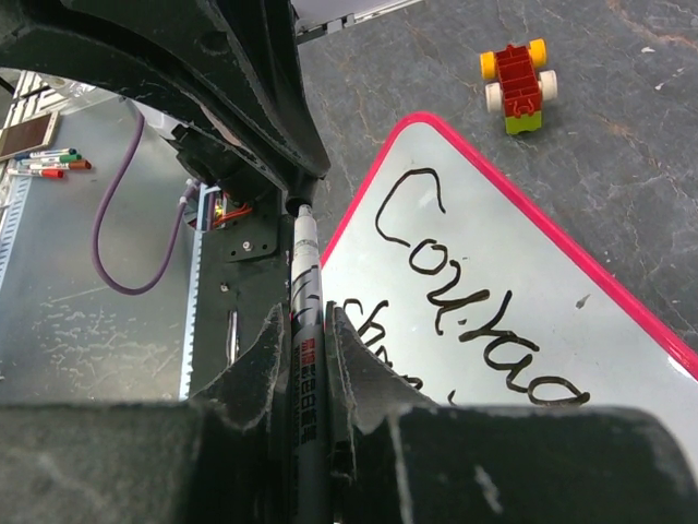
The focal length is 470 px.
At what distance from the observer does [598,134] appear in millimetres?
461

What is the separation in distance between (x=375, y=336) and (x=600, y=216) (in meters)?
0.253

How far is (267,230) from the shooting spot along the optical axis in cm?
52.8

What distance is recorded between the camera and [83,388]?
1.749ft

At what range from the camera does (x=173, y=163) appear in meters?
0.640

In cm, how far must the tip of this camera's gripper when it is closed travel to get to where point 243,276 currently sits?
38.7

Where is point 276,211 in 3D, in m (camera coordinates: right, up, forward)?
(-0.084, 0.058, 0.536)

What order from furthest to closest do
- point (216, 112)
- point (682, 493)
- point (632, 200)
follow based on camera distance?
point (632, 200) > point (216, 112) > point (682, 493)

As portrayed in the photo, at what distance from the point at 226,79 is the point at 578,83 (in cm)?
45.7

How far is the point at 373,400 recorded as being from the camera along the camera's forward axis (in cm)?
7.7

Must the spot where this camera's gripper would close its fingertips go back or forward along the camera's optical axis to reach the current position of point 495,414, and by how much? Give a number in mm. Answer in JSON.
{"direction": "back", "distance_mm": 115}

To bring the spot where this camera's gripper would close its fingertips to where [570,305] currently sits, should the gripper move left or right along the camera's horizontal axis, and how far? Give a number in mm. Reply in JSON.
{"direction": "right", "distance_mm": 108}

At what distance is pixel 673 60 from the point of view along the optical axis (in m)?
0.467

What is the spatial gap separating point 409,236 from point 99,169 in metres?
0.596

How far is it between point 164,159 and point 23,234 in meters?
0.262

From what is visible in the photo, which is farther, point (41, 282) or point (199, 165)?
point (41, 282)

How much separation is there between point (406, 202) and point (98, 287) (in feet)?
1.574

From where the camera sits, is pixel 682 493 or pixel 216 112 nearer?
pixel 682 493

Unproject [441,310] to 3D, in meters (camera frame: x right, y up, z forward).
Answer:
(0.051, -0.027, 0.266)

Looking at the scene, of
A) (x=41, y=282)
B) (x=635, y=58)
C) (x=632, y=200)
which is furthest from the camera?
(x=41, y=282)

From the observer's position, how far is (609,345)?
20.1cm

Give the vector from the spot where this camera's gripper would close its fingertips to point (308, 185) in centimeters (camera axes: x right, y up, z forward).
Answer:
(-0.5, 4.8, 3.7)

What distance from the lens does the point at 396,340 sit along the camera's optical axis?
29.4cm

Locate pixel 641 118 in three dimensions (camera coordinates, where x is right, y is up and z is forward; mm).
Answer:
(271, 133, 454)

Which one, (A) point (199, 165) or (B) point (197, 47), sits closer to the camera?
(B) point (197, 47)

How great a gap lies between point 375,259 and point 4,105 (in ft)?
9.974

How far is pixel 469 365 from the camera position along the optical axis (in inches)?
10.01
